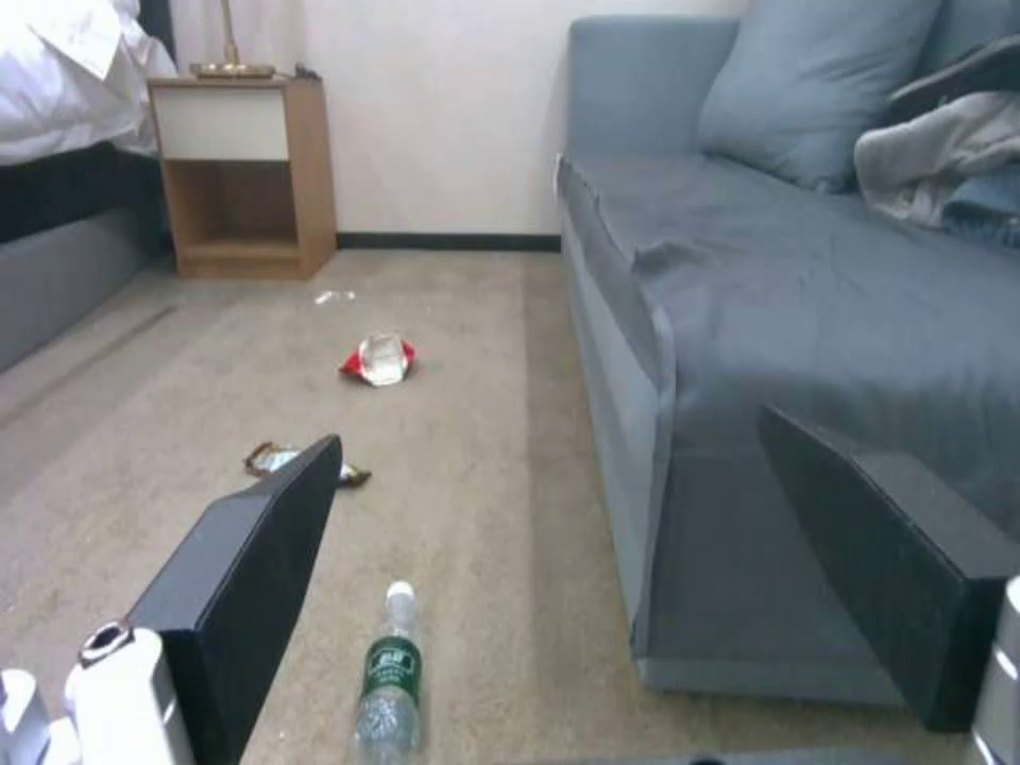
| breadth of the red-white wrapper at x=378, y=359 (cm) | 11.1 |
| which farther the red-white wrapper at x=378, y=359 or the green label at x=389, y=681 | red-white wrapper |
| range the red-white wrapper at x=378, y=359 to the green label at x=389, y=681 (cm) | 68.3 |
